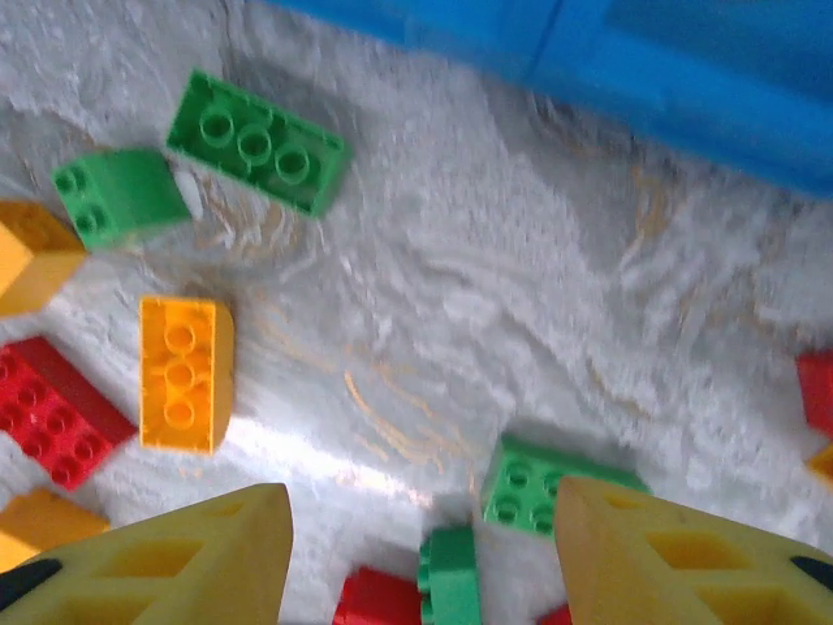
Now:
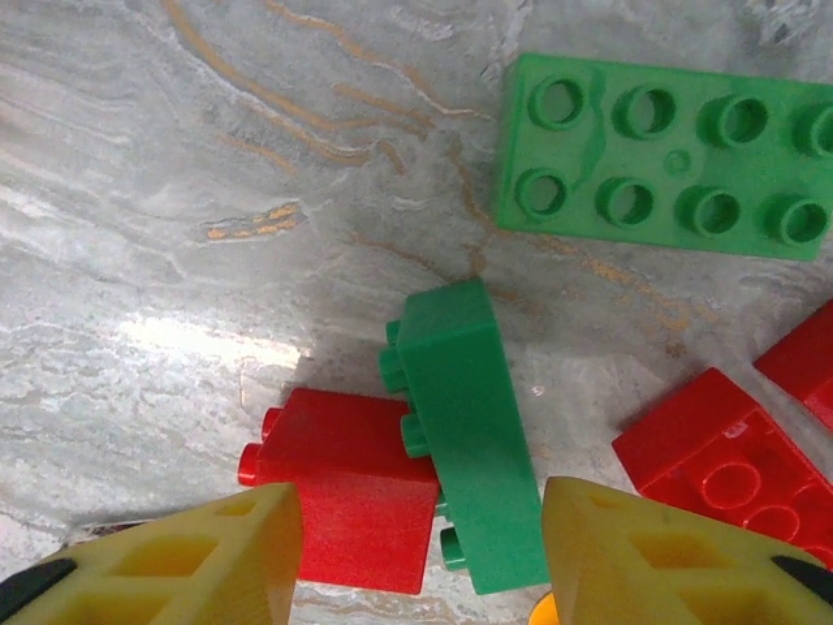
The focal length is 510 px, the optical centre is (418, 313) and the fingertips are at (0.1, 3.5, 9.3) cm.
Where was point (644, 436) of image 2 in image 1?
[549, 624]
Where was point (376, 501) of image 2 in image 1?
out of view
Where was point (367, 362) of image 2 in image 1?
[403, 559]
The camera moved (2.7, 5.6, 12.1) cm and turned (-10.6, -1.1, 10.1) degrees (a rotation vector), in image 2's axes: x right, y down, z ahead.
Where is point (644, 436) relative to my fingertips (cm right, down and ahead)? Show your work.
In image 1: (549, 624)
Lens distortion: small
With the camera's turn undone = (549, 624) rotated by (10.6, 1.1, -10.1) degrees = (589, 483)
Disparity in x = 589 - 644 = -55 px
Pixels from centre = 589 - 418 = 171 px
Depth = (focal length * move right - pixels from centre * move ahead) / disparity = (510 * 2.7 - 171 * 12.1) / (-55) = (1377 - 2069.1) / (-55) = -692.1 / (-55) = 12.6 cm
Right of the camera = (x - centre x) * depth / focal length = (644 - 418) * 12.6 / 510 = 5.6 cm
Down from the camera = (y - centre y) * depth / focal length = (436 - 313) * 12.6 / 510 = 3.0 cm
From the fingertips = (right, down, depth) - fingertips = (5.6, 3.0, 12.6) - (0.1, 3.5, 9.3) = (5.5, -0.5, 3.3) cm
Between the fingers? no
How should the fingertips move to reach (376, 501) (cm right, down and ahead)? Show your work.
In image 1: out of view, so can't triangulate
Estimated depth: about 10.9 cm
Right of the camera = (x - centre x) * depth / focal length = (376 - 418) * 10.9 / 510 = -0.9 cm
Down from the camera = (y - centre y) * depth / focal length = (501 - 313) * 10.9 / 510 = 4.0 cm
From the fingertips = (right, down, depth) - fingertips = (-0.9, 4.0, 10.9) - (0.1, 3.5, 9.3) = (-1.0, 0.5, 1.6) cm
Between the fingers? maybe
